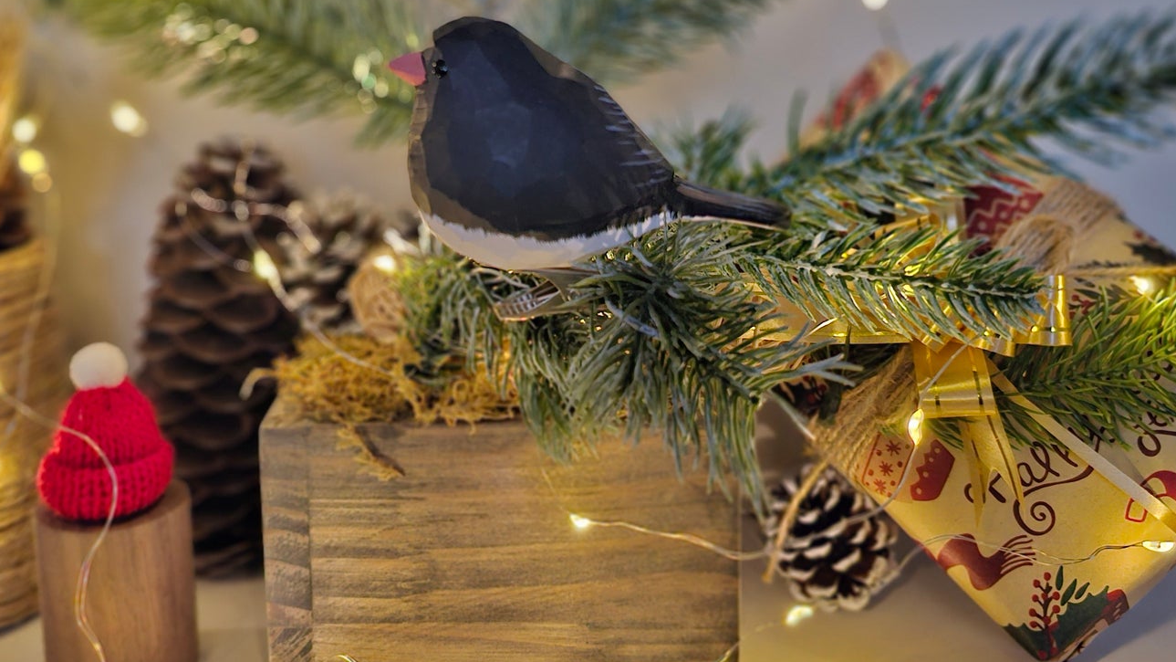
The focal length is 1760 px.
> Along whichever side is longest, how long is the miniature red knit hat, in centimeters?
In real life, the miniature red knit hat is about 5.2 cm long.
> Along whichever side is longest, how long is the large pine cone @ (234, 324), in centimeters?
In real life, the large pine cone @ (234, 324) is about 15.1 cm long.
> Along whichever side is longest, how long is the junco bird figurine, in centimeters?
In real life, the junco bird figurine is about 10.6 cm long.
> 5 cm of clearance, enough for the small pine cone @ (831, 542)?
Yep.
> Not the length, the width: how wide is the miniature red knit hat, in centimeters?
The span of the miniature red knit hat from edge to edge is 3.6 cm.
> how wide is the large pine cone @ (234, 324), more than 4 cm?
Yep.
